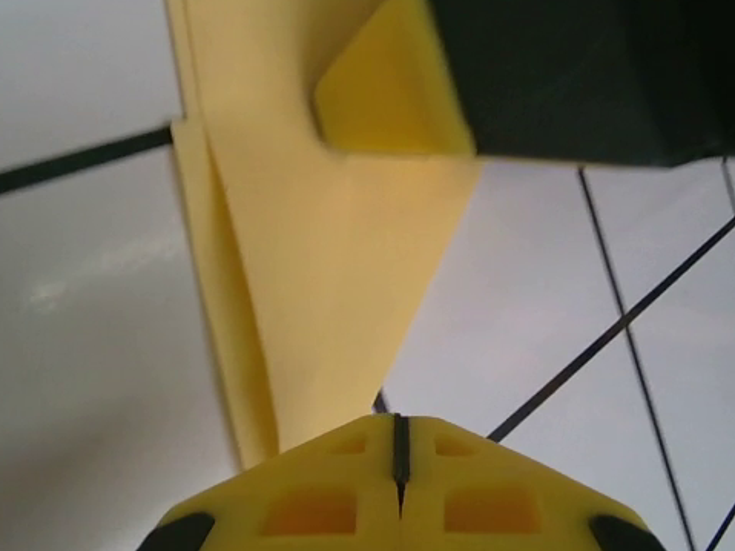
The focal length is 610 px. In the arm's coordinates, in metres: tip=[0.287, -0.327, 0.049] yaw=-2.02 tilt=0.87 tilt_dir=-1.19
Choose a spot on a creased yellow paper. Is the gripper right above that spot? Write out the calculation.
Creased yellow paper: pixel (304, 238)
Spot straight below the gripper: (279, 413)
Error right in the image ~ 0.005 m
Error up in the image ~ 0.037 m
Image right, in the arm's axes = (cos(yaw), sin(yaw)) = (cos(-2.02), sin(-2.02)) = (-0.434, -0.901)
Image up, in the arm's axes = (-sin(yaw), cos(yaw)) = (0.901, -0.434)
Move = error right * image right + error up * image up = 0.005 * (-0.434, -0.901) + 0.037 * (0.901, -0.434) = (0.031, -0.021) m
Target = tip + move = (0.287, -0.327) + (0.031, -0.021) = (0.318, -0.348) m
Length of the move = sqrt(0.031**2 + (-0.021)**2) = 0.037 m
Lined up (within 0.02 m)? 0.037 >= 0.02, so no
